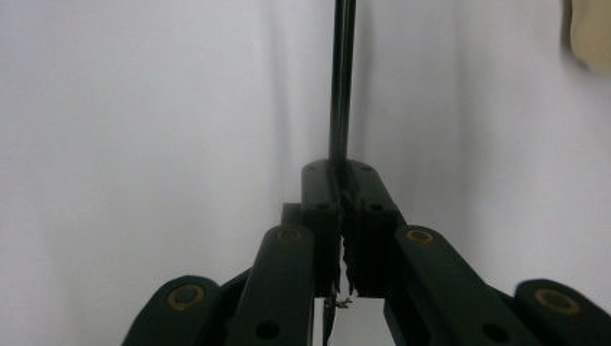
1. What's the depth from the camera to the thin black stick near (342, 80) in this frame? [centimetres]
approximately 8.0 centimeters
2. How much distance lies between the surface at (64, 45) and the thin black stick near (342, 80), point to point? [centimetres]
approximately 11.8 centimeters
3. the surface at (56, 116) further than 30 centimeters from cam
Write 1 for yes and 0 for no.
0
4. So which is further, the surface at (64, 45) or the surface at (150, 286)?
the surface at (150, 286)
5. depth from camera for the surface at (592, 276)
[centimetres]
approximately 16.6 centimeters
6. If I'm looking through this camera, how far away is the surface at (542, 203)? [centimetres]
approximately 15.5 centimeters
